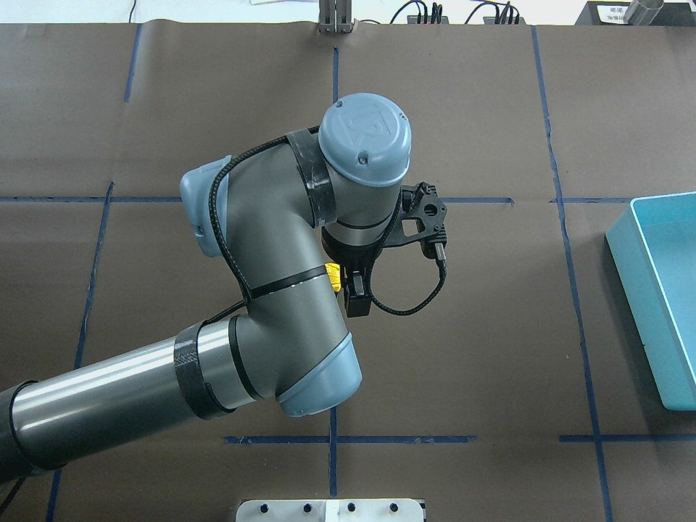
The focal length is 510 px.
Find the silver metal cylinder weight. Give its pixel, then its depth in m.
(641, 12), 1.078 m
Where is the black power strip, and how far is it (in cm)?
(508, 17), 112.6 cm
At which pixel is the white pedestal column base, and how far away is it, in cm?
(373, 510), 70.9 cm
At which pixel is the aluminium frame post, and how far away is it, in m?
(334, 16), 0.989 m
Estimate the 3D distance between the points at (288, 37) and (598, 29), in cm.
63.3
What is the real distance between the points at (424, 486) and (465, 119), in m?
0.65
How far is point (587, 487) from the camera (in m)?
0.74
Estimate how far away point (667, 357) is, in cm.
74.9
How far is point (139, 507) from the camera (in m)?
0.72
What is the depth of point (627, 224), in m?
0.80
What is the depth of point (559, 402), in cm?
78.2
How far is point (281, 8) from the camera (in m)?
1.20
